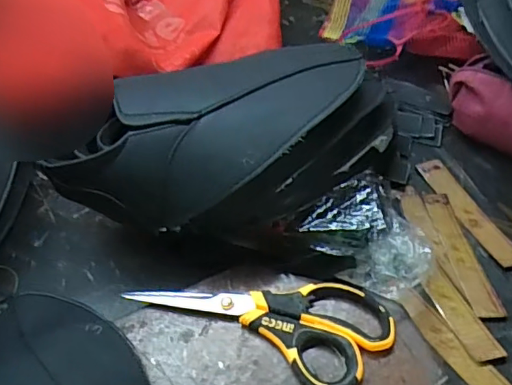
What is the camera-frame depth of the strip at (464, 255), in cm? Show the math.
Opposite edges: (428, 194), (493, 317)
Physical size across the line of sight ≈ 11.8 cm
Apparent size = √((493 − 428)² + (317 − 194)²) = 139 px
Focal length ≈ 520 px
Distance from the camera = focal length × physical size ÷ apparent size = 520 × 11.8 ÷ 139 = 44.1 cm
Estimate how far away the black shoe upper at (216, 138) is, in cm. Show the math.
Opposite edges: (42, 172), (393, 106)
Physical size across the line of sight ≈ 29.0 cm
Apparent size = √((393 − 42)² + (172 − 106)²) = 357 px
Distance from the camera = focal length × physical size ÷ apparent size = 520 × 29.0 ÷ 357 = 42.2 cm
